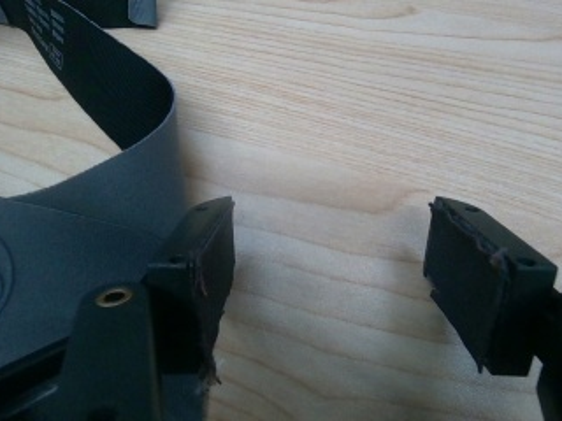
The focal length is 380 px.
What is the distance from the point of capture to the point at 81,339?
55 mm

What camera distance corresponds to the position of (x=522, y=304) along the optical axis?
0.064m

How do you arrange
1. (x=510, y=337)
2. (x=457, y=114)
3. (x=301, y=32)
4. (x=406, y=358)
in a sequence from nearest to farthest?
(x=510, y=337)
(x=406, y=358)
(x=457, y=114)
(x=301, y=32)

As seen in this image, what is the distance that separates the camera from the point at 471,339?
0.073 m

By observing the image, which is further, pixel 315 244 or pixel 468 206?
pixel 315 244

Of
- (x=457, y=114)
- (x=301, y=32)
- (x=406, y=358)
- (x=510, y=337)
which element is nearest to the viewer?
(x=510, y=337)

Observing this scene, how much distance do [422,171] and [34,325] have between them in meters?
0.113

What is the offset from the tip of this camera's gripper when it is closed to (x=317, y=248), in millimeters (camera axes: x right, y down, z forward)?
(-2, 5, 0)

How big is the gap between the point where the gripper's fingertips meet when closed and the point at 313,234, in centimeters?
0.4

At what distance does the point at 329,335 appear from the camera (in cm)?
10.0

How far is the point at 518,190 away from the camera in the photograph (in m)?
0.120

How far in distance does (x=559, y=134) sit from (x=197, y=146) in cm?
12.7

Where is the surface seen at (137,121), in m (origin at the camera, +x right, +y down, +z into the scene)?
(-0.047, -0.029, 0.127)

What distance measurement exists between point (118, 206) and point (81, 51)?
7.9 centimetres

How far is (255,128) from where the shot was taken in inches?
5.36

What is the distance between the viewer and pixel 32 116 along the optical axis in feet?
0.469

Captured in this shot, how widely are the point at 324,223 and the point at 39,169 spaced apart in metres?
0.097

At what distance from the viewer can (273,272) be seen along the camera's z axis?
0.358ft

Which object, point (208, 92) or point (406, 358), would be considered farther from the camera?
point (208, 92)

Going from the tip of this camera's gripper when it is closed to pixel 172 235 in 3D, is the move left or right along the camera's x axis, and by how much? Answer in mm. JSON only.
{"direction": "left", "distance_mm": 33}

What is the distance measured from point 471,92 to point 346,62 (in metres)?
0.049

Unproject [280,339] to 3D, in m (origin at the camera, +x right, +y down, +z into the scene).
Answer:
(0.000, 0.034, 0.100)

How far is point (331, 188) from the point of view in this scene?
123mm

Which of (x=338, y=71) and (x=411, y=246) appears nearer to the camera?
(x=411, y=246)

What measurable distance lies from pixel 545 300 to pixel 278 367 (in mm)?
61

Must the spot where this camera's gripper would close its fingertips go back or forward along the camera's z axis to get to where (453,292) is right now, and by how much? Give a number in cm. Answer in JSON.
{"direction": "back", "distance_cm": 3.2}

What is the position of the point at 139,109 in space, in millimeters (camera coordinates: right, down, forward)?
(-46, -33, 126)
